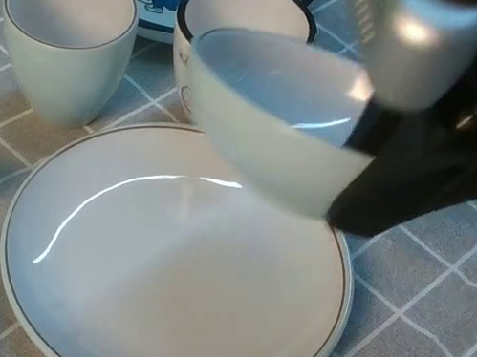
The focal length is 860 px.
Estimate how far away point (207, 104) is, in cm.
32.5
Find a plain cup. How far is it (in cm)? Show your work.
Pixel: (72, 7)
Edges: (7, 45), (132, 45)
Apparent span = 132 - 7 = 125 px
Physical span: about 6.7 cm
Depth = focal length * physical span / apparent span = 860 * 6.7 / 125 = 46.1 cm
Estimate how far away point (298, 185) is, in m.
0.321
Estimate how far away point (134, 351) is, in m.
0.422
